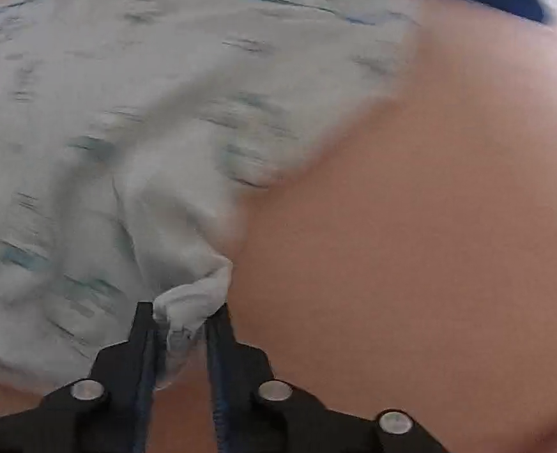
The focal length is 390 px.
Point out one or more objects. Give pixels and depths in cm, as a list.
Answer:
- shorts (72, 100): 16.7 cm

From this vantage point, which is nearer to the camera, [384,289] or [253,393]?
[253,393]

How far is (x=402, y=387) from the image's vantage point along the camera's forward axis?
0.125 m

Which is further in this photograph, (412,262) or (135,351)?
(412,262)

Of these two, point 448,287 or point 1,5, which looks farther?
point 1,5

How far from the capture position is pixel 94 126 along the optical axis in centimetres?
15.6

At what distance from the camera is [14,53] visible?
7.50 inches

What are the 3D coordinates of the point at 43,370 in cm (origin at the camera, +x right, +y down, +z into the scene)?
(-7.7, 5.1, 11.1)

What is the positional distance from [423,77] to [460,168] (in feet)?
0.195

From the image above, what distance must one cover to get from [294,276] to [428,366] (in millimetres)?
60

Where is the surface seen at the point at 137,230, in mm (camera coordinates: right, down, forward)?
(-47, 1, 128)

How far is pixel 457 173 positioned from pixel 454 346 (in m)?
0.076

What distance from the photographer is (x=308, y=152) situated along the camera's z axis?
0.543 ft

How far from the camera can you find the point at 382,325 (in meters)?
0.135

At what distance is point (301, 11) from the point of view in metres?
0.210

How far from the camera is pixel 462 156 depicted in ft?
0.563

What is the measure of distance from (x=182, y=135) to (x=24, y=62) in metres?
0.128

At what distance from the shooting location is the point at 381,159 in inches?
6.59
